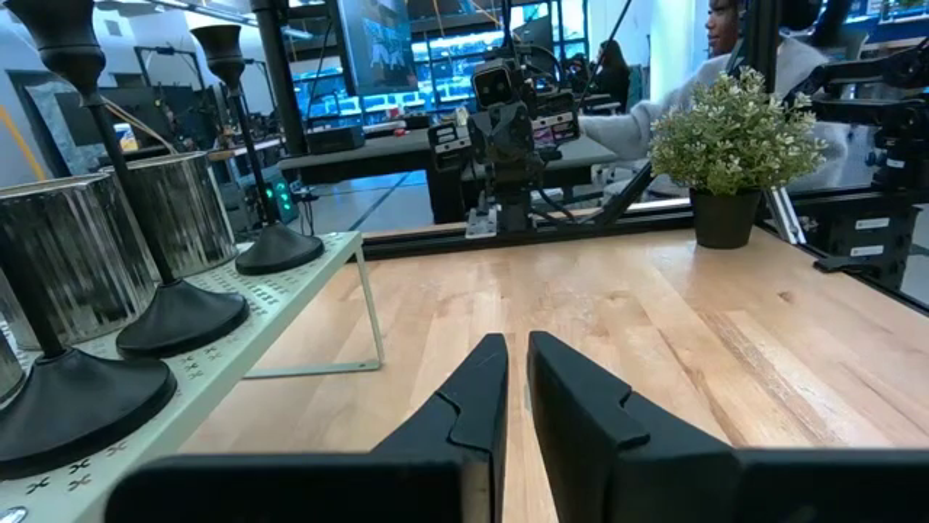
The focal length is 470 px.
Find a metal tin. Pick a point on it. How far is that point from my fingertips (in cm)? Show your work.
Where the fingertips would meet: at (511, 348), depth ≈ 11.0 cm
Metal tin: at (172, 180), depth ≈ 35.2 cm
Forward = object depth - fingertip depth = 35.2 - 11.0 = 24.2 cm
Right of the fingertips ≈ -23.4 cm
Down from the fingertips ≈ -8.4 cm
Total distance = √(forward² + right² + down²) = √(24.2² + (-23.4)² + (-8.4)²) = 34.7 cm
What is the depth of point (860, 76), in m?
0.732
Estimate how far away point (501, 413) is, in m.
0.074
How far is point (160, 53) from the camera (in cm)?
350.5
